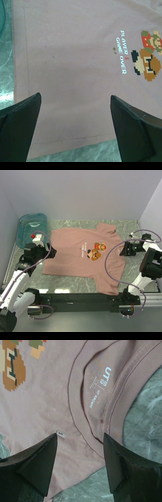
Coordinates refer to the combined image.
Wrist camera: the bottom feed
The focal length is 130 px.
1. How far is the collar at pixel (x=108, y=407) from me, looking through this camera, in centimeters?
16.3 centimeters
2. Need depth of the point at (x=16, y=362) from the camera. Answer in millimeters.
243 millimeters
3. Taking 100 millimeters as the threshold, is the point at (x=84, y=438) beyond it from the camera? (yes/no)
Yes
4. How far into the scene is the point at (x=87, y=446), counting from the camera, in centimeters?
20.7 centimeters
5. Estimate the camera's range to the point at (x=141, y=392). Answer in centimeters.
14.7 centimeters
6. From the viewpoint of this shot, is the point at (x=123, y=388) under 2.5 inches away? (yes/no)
No
